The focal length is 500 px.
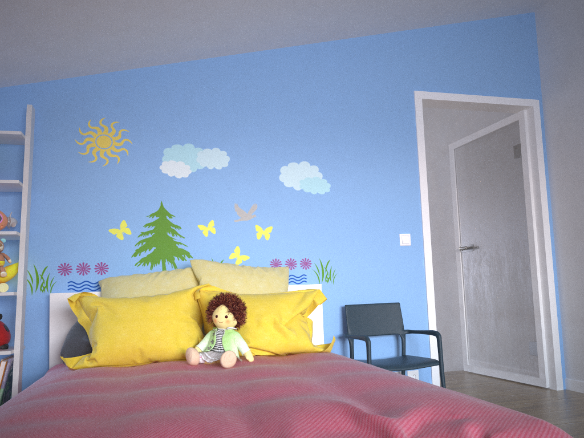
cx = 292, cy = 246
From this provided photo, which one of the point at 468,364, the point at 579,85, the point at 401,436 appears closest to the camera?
the point at 401,436

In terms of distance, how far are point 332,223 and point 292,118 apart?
2.40ft

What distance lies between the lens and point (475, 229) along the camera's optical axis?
4.36 metres

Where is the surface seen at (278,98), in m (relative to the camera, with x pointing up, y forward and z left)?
(0.96, 3.26, 0.09)

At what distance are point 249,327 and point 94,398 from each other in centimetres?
91

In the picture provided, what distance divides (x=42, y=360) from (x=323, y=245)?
176 cm

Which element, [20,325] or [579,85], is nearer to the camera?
[20,325]

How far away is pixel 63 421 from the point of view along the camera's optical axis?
1272mm

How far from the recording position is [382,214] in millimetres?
3371

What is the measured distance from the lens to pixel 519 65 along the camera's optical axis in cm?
378

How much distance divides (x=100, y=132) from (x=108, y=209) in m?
0.46

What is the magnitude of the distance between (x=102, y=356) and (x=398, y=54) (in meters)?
2.74

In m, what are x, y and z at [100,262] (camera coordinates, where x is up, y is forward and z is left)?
(-0.09, 2.89, 1.09)

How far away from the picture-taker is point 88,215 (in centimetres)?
290

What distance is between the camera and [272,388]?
1551 mm

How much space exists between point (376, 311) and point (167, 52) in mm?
2020

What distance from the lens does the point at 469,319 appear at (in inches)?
175

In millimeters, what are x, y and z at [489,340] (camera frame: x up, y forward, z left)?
(-778, 4209, -1647)

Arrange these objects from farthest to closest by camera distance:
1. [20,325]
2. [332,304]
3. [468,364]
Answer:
1. [468,364]
2. [332,304]
3. [20,325]

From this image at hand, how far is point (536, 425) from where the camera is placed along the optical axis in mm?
1196

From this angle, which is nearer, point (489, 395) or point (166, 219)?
point (166, 219)

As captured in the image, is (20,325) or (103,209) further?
(103,209)

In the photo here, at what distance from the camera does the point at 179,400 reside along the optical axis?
1439mm
